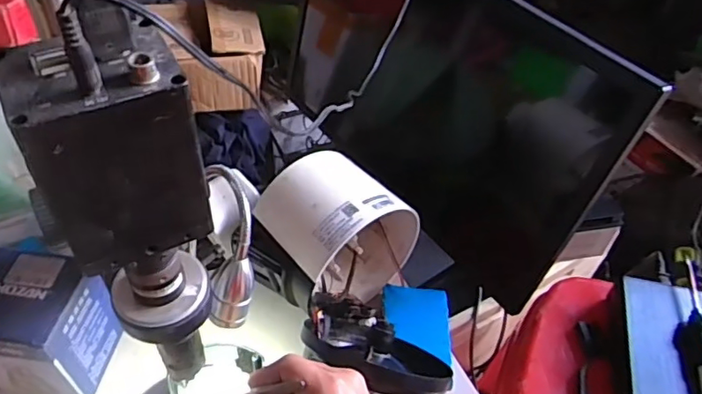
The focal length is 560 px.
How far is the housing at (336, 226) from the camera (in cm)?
56.6
